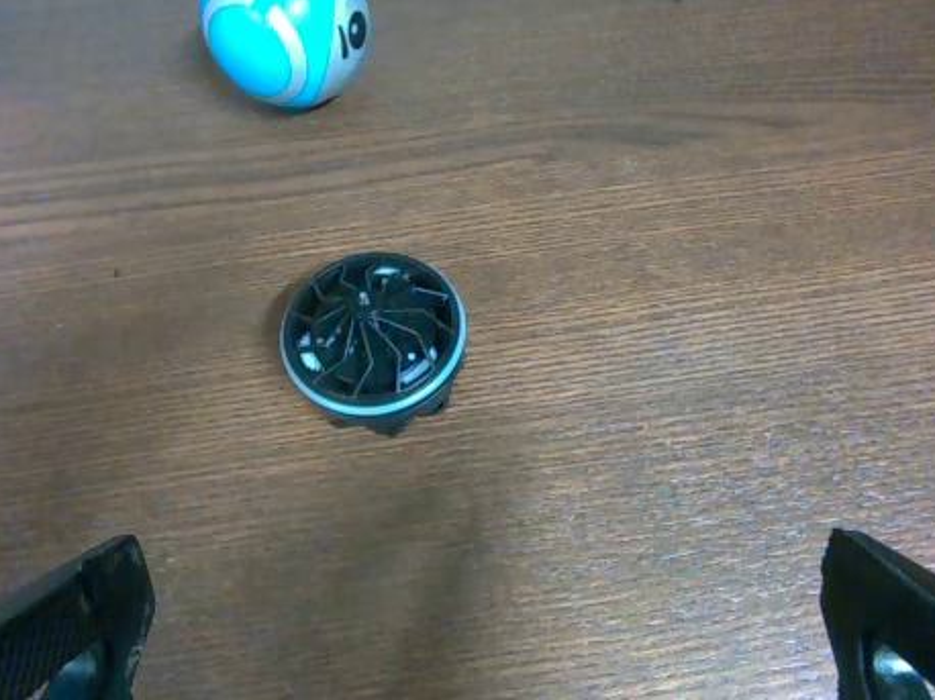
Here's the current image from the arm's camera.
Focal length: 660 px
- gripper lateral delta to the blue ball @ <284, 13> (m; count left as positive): 0.062
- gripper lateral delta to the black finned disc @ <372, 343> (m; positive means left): 0.027
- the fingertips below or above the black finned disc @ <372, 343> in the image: below
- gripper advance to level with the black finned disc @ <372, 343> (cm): 9.4
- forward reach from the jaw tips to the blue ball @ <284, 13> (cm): 17.0
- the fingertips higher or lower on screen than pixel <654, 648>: higher
